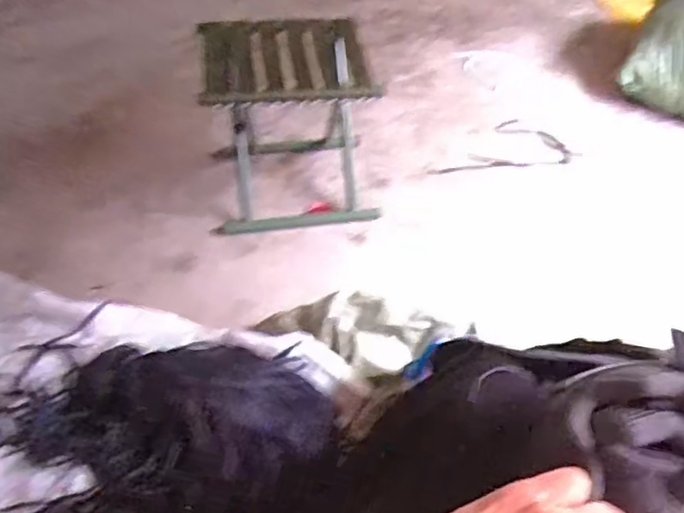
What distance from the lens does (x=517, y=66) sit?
172.2 centimetres

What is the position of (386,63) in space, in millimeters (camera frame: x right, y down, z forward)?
(128, -545, 1770)

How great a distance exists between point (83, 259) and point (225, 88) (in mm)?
389

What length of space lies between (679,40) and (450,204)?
0.728 metres

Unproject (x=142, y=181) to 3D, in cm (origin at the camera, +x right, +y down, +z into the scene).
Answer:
(-40.5, -15.6, 136.1)

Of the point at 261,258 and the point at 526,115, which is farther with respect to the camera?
the point at 526,115

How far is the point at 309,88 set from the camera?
1.053 meters

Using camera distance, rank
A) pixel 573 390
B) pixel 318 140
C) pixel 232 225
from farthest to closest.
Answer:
pixel 318 140 > pixel 232 225 > pixel 573 390

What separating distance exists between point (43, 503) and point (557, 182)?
111.1cm

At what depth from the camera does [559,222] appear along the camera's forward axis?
127.5cm

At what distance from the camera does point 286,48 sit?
117.8 cm

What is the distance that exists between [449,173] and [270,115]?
0.417m

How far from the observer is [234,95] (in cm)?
104.7

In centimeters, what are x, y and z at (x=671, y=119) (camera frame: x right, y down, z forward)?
(85.1, -35.6, 153.6)

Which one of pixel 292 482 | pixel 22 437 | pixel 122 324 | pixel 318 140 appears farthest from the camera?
pixel 318 140

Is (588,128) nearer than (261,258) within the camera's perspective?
No

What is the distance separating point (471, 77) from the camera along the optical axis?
5.605 ft

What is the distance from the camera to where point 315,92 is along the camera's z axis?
1.047m

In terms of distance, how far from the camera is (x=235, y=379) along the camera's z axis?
92.2cm

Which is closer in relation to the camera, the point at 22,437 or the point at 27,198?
the point at 22,437

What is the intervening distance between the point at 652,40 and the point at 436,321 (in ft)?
3.432

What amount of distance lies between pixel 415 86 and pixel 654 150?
63.5 centimetres

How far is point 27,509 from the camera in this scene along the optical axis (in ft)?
2.754
